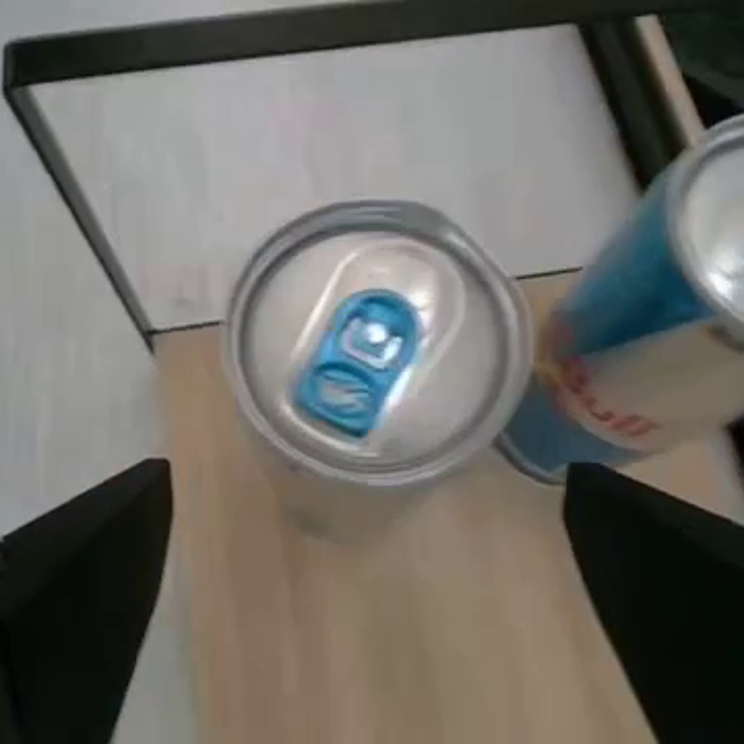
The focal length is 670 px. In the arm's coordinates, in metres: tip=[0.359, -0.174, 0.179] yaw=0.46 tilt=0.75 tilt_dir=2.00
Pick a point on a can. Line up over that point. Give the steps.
Can: pixel (377, 344)
Spot straight below the gripper: (373, 486)
Gap right in the image: about 0.001 m
Gap up in the image: about 0.023 m
Image right, in the arm's axes = (cos(yaw), sin(yaw)) = (cos(0.46), sin(0.46)) = (0.896, 0.444)
Image up, in the arm's axes = (-sin(yaw), cos(yaw)) = (-0.444, 0.896)
Move = gap right * image right + gap up * image up = 0.001 * (0.896, 0.444) + 0.023 * (-0.444, 0.896) = (-0.009, 0.021) m
Target = tip + move = (0.359, -0.174) + (-0.009, 0.021) = (0.350, -0.153) m
Distance to move = sqrt((-0.009)^2 + 0.021^2) = 0.023 m
Lined up before moving (within 0.02 m)? 0.023 >= 0.02, so no
